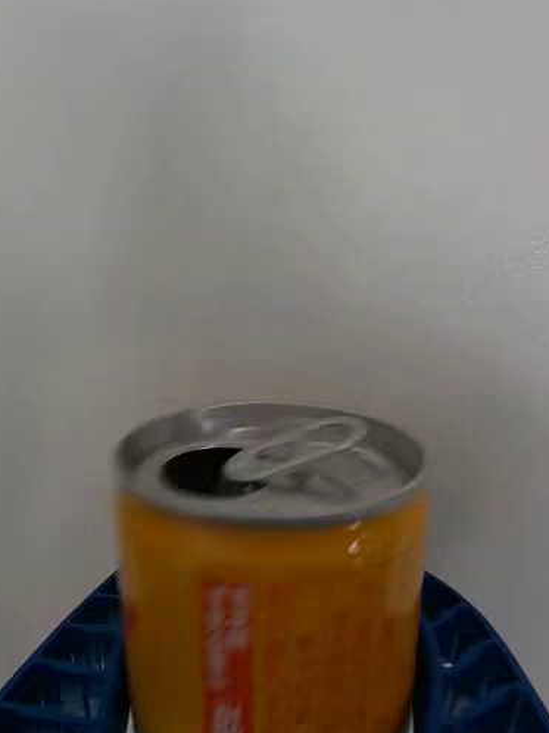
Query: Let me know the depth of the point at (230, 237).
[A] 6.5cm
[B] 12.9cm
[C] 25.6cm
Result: B
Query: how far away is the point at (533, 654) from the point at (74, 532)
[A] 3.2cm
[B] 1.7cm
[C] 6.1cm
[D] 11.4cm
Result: D
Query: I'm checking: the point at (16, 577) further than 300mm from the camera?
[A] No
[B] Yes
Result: A
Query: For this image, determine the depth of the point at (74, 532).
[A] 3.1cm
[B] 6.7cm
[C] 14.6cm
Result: C
